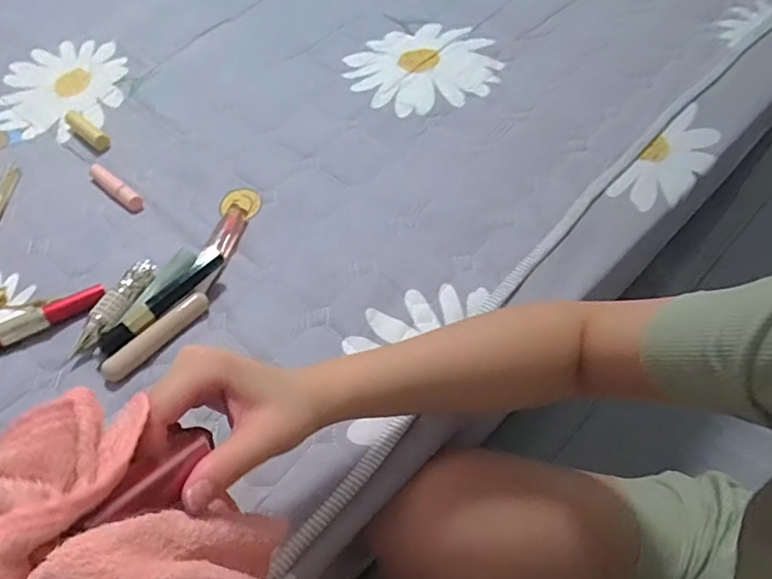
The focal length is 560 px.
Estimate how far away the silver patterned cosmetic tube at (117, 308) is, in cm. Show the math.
Opposite edges: (152, 261), (70, 356)
Real size ≈ 10.7 cm
Apparent size = √((152 - 70)² + (356 - 261)²) = 125 px
Distance = focal length × real size / apparent size = 560 × 10.7 / 125 = 47.9 cm
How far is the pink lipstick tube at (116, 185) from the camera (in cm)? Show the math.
Opposite edges: (90, 168), (142, 210)
Real size ≈ 6.9 cm
Apparent size = √((142 - 90)² + (210 - 168)²) = 67 px
Distance = focal length × real size / apparent size = 560 × 6.9 / 67 = 57.7 cm
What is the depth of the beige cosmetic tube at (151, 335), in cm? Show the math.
Opposite edges: (103, 378), (208, 298)
Real size ≈ 10.8 cm
Apparent size = √((208 - 103)² + (378 - 298)²) = 132 px
Distance = focal length × real size / apparent size = 560 × 10.8 / 132 = 45.8 cm
